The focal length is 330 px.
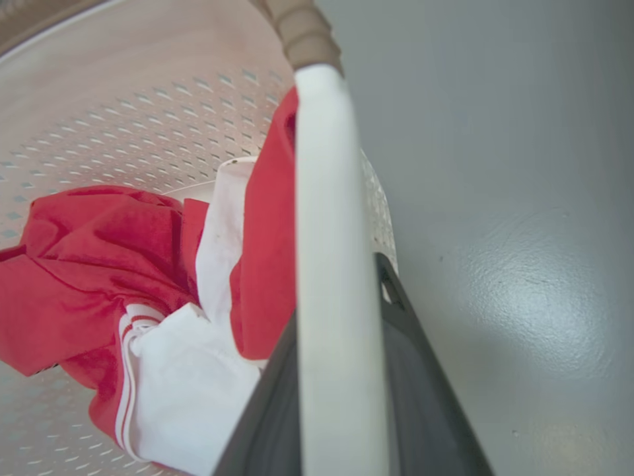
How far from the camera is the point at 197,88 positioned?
0.163 m

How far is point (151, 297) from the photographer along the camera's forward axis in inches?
7.40

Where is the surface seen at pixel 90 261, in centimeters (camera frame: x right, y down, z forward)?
(-12.6, 1.3, 18.6)

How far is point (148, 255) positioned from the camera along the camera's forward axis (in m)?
0.198

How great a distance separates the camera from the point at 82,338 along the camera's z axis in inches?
7.19

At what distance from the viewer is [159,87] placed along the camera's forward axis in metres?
0.163

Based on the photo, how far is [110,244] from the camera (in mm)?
187

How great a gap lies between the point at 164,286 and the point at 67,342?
0.191ft

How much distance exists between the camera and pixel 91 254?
18.5 cm

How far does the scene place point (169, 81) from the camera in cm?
16.0

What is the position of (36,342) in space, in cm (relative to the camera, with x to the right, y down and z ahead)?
(-15.5, 5.8, 18.4)

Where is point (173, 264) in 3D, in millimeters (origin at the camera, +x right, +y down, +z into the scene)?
(-87, 17, 204)

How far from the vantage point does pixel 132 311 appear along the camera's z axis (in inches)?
7.07
